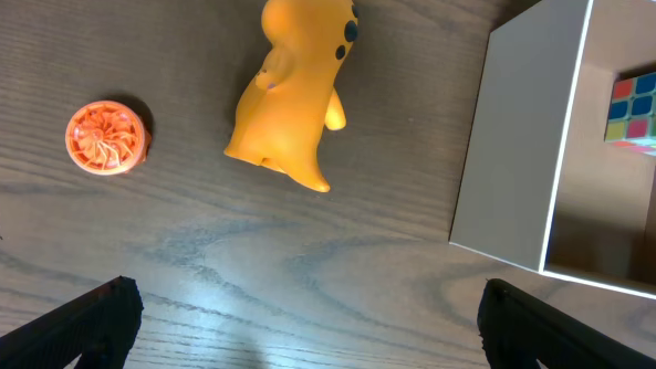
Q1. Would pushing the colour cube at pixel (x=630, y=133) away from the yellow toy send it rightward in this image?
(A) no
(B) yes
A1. B

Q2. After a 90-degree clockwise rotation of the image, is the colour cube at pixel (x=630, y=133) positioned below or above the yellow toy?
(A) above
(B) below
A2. B

